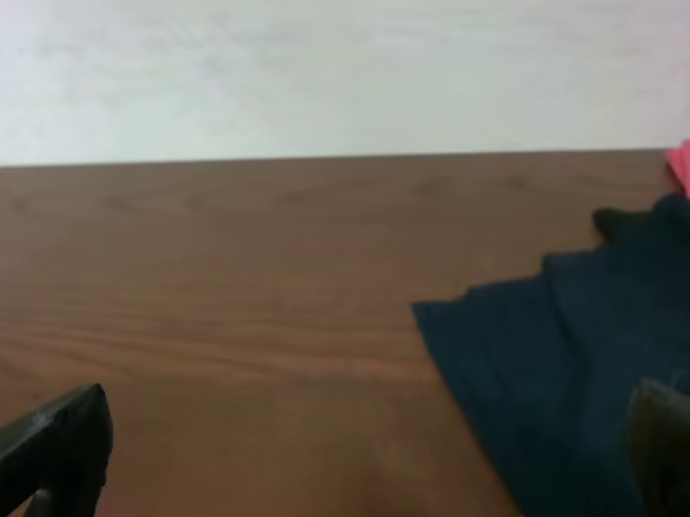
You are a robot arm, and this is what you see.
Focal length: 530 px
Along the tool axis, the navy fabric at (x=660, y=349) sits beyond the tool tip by 18.8 centimetres.
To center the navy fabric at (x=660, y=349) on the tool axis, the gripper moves 17.9 centimetres to the right and 12.4 centimetres down.
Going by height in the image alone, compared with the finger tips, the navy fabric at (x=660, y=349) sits higher.
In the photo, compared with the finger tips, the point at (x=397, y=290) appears higher.
